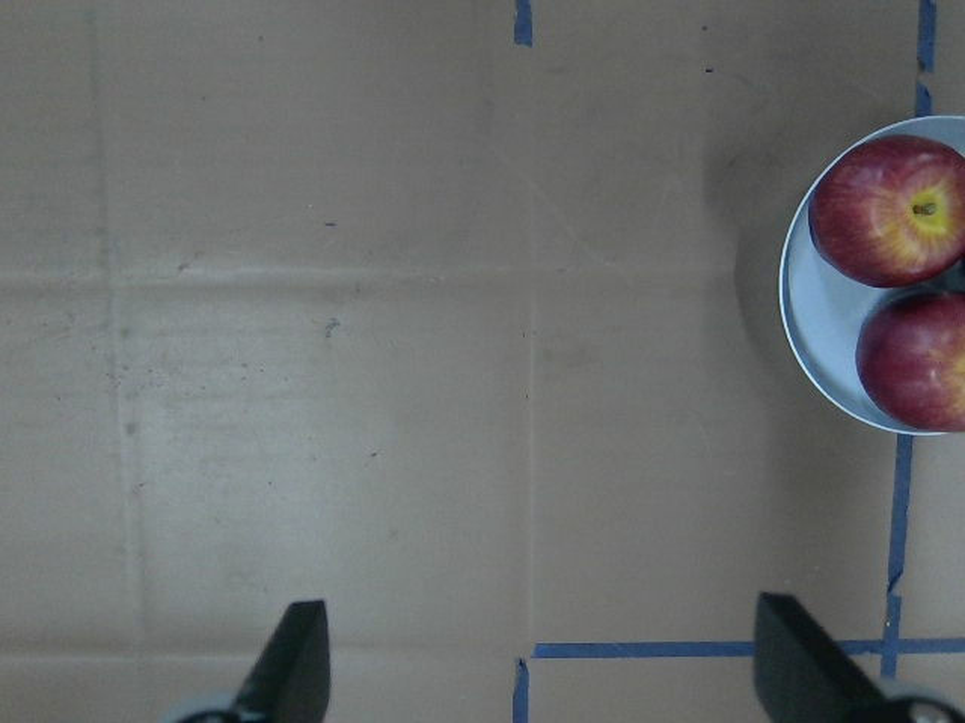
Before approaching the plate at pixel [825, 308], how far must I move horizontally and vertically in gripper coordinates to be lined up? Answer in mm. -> 187 mm to the right and 64 mm up
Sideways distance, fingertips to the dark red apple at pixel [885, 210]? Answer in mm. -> 187 mm to the right
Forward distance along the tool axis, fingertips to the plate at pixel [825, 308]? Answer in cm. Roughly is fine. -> 26 cm
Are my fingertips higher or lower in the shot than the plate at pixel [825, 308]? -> lower
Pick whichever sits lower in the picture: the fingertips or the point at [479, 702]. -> the point at [479, 702]
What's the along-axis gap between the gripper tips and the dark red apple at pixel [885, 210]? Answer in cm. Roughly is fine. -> 20 cm
